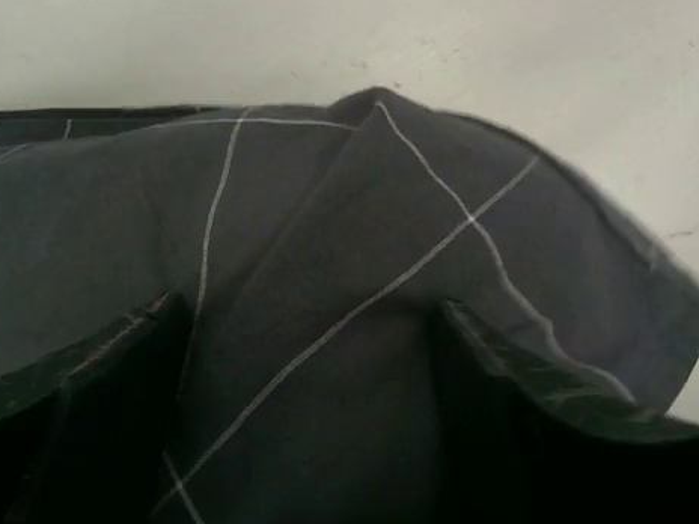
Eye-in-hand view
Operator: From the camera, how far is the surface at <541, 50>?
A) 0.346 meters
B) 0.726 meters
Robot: A
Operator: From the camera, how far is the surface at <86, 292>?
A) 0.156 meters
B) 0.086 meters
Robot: A
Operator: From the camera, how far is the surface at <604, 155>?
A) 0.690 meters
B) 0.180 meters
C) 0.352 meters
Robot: C
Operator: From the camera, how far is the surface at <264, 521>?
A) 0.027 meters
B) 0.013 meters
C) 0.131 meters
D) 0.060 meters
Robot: C
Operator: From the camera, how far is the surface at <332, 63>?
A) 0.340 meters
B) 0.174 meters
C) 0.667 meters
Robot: A
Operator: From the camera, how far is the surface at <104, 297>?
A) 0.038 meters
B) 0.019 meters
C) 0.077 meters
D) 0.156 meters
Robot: D
